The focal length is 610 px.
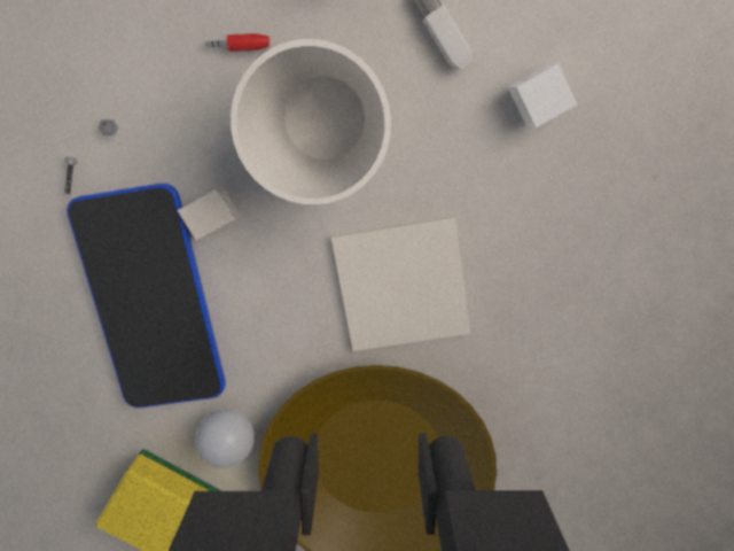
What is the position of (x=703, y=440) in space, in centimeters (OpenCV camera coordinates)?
(24.1, 11.8, 43.5)

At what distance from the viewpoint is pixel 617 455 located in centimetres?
44.0

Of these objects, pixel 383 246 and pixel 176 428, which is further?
pixel 176 428

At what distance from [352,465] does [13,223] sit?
0.936 ft

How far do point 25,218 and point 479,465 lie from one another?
348 mm

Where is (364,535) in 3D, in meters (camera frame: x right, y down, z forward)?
(-0.002, 0.193, 0.451)

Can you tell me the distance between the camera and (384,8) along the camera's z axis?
14.08 inches

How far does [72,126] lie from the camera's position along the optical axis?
15.01 inches

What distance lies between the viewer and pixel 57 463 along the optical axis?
0.452 meters

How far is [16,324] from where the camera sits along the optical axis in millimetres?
421

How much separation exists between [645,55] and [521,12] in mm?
79

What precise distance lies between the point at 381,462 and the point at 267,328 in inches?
5.06

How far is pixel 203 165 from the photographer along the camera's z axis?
1.268ft

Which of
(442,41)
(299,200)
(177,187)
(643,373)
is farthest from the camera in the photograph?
(643,373)

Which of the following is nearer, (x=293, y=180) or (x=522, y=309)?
(x=293, y=180)

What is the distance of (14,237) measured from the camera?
1.321ft

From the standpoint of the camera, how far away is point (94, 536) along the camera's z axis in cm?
47.0
